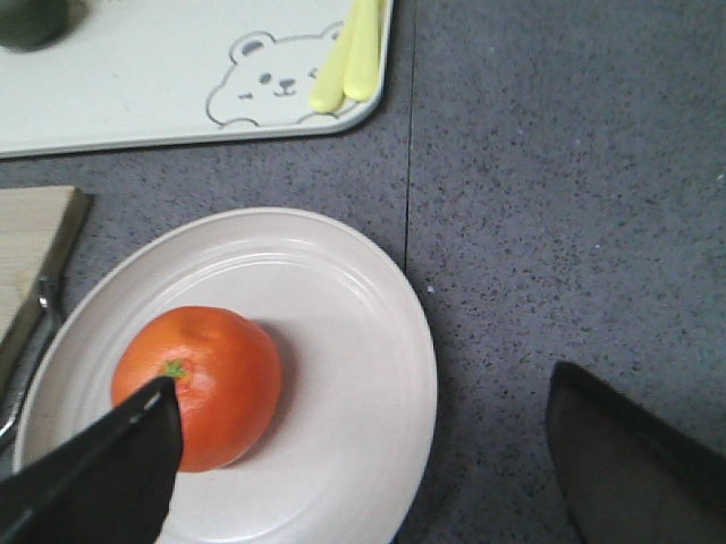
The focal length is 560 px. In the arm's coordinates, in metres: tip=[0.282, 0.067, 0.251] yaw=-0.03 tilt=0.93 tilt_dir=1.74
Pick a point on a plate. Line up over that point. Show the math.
Plate: pixel (334, 470)
Going straight down, the gripper lands at: (464, 505)
Offset right in the picture ≈ -0.054 m
Offset up in the picture ≈ 0.015 m
Picture right, in the arm's axes = (cos(yaw), sin(yaw)) = (cos(-0.03), sin(-0.03)) = (1.000, -0.030)
Picture up, in the arm's axes = (-sin(yaw), cos(yaw)) = (0.030, 1.000)
Move = offset right × picture right + offset up × picture up = -0.054 × (1.000, -0.030) + 0.015 × (0.030, 1.000) = (-0.054, 0.017) m
Goal = tip + move = (0.282, 0.067) + (-0.054, 0.017) = (0.228, 0.084) m
Length of the move = √((-0.054)² + 0.017²) = 0.057 m
Lined up to begin with (within 0.02 m)? 0.057 ≥ 0.02, so no
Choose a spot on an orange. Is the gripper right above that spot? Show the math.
Orange: pixel (220, 357)
Going straight down, the gripper lands at: (464, 505)
Offset right in the picture ≈ -0.086 m
Offset up in the picture ≈ 0.052 m
Picture right, in the arm's axes = (cos(yaw), sin(yaw)) = (cos(-0.03), sin(-0.03)) = (1.000, -0.030)
Picture up, in the arm's axes = (-sin(yaw), cos(yaw)) = (0.030, 1.000)
Move = offset right × picture right + offset up × picture up = -0.086 × (1.000, -0.030) + 0.052 × (0.030, 1.000) = (-0.084, 0.055) m
Goal = tip + move = (0.282, 0.067) + (-0.084, 0.055) = (0.198, 0.122) m
Length of the move = √((-0.084)² + 0.055²) = 0.100 m
Lined up (within 0.02 m)? 0.100 ≥ 0.02, so no
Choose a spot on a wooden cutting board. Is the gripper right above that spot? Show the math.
Wooden cutting board: pixel (41, 218)
Going straight down, the gripper lands at: (464, 505)
Offset right in the picture ≈ -0.240 m
Offset up in the picture ≈ 0.175 m
Picture right, in the arm's axes = (cos(yaw), sin(yaw)) = (cos(-0.03), sin(-0.03)) = (1.000, -0.030)
Picture up, in the arm's axes = (-sin(yaw), cos(yaw)) = (0.030, 1.000)
Move = offset right × picture right + offset up × picture up = -0.240 × (1.000, -0.030) + 0.175 × (0.030, 1.000) = (-0.235, 0.182) m
Goal = tip + move = (0.282, 0.067) + (-0.235, 0.182) = (0.047, 0.249) m
Length of the move = √((-0.235)² + 0.182²) = 0.297 m
Lined up (within 0.02 m)? 0.297 ≥ 0.02, so no
